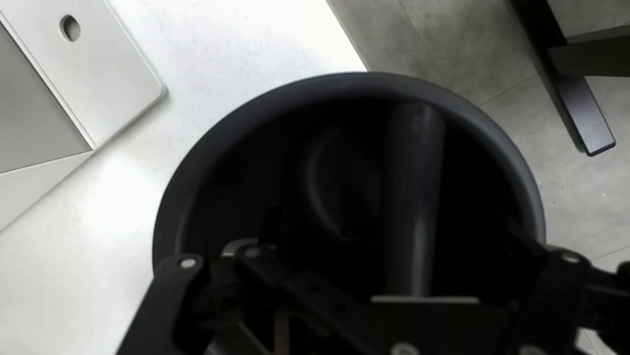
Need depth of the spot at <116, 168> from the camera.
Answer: About 35.9 cm
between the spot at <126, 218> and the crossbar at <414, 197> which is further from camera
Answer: The spot at <126, 218>
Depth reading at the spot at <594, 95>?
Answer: About 102.8 cm
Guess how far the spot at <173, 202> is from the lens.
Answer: About 15.6 cm
